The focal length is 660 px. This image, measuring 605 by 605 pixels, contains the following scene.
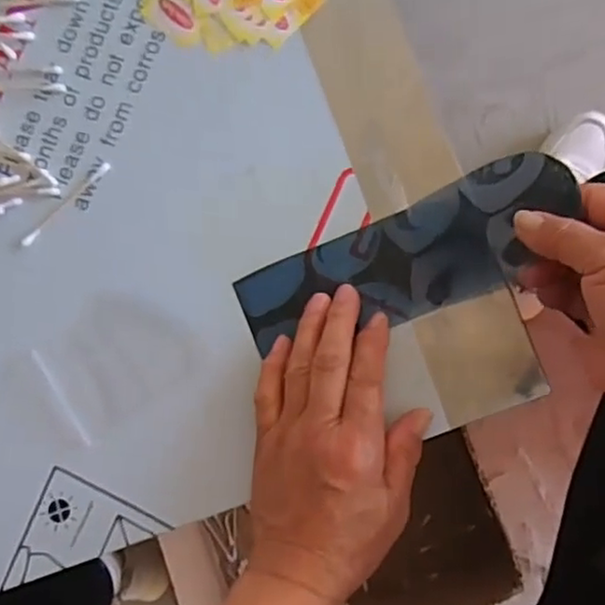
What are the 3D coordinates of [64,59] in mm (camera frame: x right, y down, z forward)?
(-148, -151, 430)

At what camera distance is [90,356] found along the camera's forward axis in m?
0.404

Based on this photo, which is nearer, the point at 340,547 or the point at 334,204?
the point at 340,547

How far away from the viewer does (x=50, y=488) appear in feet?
1.308

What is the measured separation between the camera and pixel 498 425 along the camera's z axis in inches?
30.66

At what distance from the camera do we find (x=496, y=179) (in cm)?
35.1

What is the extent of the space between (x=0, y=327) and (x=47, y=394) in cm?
5.1

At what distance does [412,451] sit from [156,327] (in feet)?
0.557

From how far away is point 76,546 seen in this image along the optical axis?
0.391m

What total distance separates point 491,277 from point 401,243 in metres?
0.053

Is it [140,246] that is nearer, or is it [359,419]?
[359,419]

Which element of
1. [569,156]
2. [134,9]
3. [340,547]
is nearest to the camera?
[340,547]

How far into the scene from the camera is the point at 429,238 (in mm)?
371

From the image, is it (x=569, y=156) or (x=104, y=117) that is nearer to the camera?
(x=104, y=117)

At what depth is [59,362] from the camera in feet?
1.329

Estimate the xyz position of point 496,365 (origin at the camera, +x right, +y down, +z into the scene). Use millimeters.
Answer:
(106, 34, 356)

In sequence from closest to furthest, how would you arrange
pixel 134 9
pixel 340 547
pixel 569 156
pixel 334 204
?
pixel 340 547 → pixel 334 204 → pixel 134 9 → pixel 569 156

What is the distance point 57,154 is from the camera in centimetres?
42.4

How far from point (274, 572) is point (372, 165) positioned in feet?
0.751

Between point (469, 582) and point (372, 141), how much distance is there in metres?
0.571

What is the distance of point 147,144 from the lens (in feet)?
1.369

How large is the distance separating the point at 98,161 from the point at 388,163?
0.177 metres

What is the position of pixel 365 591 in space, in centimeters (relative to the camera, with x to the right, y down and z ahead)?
(7.4, 33.9, 75.4)
